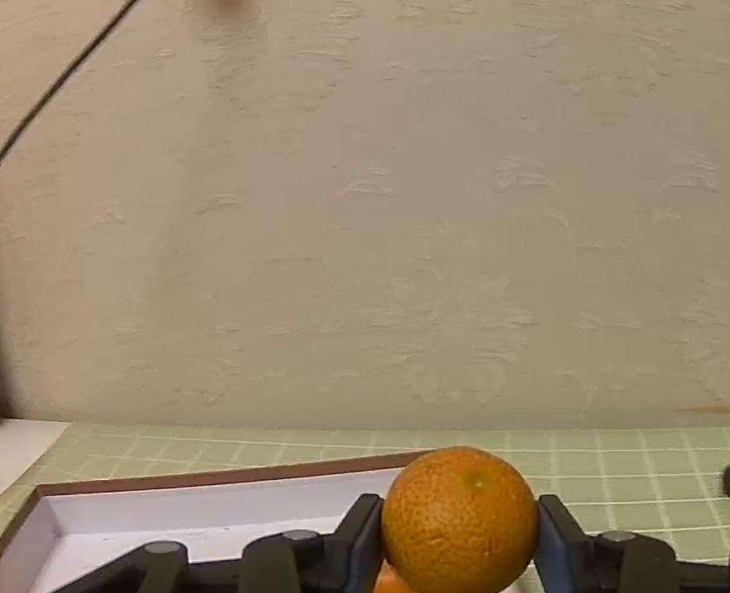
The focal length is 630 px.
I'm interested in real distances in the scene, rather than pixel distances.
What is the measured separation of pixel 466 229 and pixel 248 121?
0.692 ft

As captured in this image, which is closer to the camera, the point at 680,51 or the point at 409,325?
the point at 680,51

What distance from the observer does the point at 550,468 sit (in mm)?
457

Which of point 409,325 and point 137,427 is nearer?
point 409,325

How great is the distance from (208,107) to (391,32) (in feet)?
0.565

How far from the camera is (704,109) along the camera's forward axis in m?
0.439

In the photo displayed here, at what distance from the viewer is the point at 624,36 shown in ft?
1.447

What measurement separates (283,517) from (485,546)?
0.330 meters

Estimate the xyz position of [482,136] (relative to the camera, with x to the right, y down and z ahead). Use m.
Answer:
(0.091, -0.130, 0.490)

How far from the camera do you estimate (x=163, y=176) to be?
56.1 centimetres

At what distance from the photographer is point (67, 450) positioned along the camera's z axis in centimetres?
56.1

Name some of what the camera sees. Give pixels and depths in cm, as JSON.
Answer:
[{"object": "box", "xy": [47, 514], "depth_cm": 42.1}]

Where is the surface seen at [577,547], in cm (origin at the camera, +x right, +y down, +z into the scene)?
(3.9, 4.6, 10.5)

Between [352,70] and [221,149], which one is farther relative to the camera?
[221,149]

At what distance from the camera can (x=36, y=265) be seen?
24.45 inches

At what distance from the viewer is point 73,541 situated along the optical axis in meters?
0.424

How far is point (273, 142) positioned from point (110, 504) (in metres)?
0.319

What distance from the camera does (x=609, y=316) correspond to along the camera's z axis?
0.503 metres
